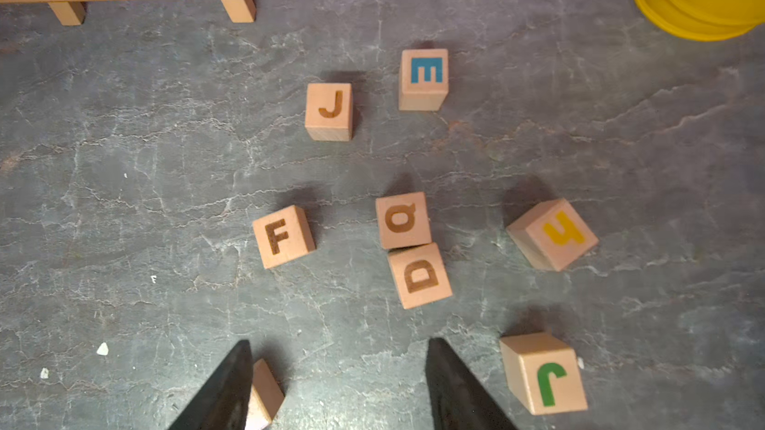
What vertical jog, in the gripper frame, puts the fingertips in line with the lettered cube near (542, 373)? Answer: Down 0.074 m
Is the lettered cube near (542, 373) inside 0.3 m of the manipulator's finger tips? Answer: Yes
